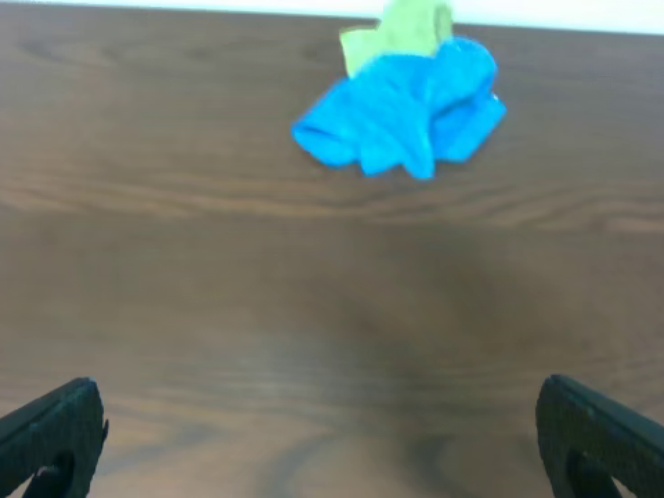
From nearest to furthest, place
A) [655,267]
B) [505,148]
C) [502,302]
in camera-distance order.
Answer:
[502,302] → [655,267] → [505,148]

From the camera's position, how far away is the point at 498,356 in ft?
1.119

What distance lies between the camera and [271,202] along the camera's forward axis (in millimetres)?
407

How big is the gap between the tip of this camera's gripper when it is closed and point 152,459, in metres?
0.237

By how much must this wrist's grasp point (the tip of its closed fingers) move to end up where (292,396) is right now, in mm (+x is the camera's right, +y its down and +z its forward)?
(-23, 68, 215)

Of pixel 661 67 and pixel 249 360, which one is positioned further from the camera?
pixel 661 67

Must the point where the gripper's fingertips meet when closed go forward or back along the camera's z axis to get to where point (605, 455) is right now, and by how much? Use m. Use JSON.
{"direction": "back", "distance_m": 0.019}

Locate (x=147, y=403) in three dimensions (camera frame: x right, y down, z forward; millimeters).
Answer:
(-125, 105, 299)

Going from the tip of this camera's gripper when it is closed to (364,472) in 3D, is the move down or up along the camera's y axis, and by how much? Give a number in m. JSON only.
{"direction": "down", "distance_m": 0.108}

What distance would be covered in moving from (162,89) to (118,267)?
233 mm

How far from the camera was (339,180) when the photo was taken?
430mm

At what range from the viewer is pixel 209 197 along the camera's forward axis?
40.4 centimetres

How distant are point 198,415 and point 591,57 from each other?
2.057 ft

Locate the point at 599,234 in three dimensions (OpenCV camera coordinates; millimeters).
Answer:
(244, -13, 417)

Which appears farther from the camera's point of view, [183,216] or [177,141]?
[177,141]

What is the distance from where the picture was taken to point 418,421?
30.9 cm

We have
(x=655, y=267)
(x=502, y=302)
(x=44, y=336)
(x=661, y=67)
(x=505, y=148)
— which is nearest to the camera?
(x=44, y=336)

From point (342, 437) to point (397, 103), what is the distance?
0.950 ft

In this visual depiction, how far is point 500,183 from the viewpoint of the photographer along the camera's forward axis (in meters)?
0.444

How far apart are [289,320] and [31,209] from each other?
0.824 ft

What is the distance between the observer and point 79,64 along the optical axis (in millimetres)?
500

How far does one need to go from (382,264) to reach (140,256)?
200mm

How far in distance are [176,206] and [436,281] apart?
235 mm

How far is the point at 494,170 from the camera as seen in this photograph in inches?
17.86

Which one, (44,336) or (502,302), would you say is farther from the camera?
(502,302)

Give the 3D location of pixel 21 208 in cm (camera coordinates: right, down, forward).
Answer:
(-27.3, -3.6, 38.0)

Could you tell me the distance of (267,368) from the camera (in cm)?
32.0
